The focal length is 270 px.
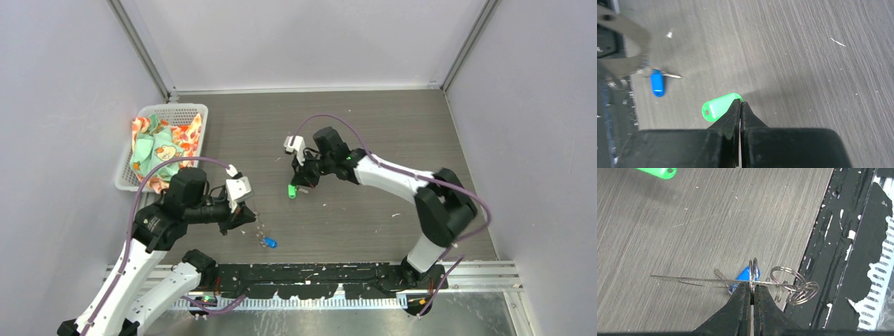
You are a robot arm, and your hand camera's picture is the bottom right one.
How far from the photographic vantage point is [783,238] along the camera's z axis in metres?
0.375

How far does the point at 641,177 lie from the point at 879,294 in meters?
0.370

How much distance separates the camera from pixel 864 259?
1.225 ft

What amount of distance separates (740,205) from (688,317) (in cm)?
16.7

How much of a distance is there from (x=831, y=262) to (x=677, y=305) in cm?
21.9

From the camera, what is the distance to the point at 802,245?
0.374 m

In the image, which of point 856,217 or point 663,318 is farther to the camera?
point 856,217

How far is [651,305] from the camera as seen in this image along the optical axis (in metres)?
0.351

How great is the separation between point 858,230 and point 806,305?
0.132 meters

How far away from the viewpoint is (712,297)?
35.7cm

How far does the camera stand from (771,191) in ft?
1.260

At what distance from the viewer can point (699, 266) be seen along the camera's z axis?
1.188 feet

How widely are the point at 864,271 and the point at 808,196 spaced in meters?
0.133

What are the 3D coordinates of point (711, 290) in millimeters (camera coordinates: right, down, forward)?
(-44, 51, 358)

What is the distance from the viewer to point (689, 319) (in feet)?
1.150

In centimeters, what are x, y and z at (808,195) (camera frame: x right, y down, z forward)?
(9.1, -8.2, 38.6)

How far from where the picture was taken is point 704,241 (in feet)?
1.206

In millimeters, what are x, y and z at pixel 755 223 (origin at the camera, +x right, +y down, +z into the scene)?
(14, -40, 376)

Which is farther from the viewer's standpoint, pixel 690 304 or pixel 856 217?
pixel 856 217

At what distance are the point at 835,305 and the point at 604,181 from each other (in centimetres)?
35.7
